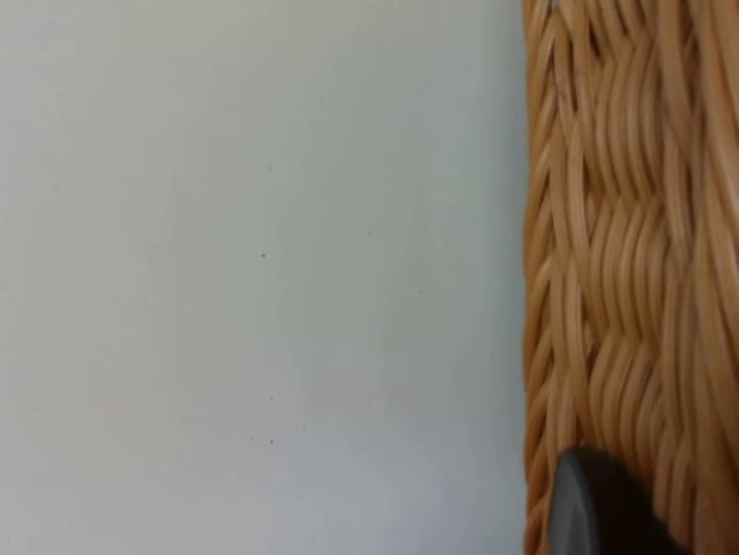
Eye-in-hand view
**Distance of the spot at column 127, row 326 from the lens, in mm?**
About 205 millimetres.

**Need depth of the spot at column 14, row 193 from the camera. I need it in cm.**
About 19.1 centimetres.

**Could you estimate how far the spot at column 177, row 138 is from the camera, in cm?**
About 21.2 centimetres.

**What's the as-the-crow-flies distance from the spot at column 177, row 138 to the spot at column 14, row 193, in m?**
About 0.047 metres.

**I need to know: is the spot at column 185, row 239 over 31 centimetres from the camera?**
No.

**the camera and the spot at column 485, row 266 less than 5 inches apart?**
No.

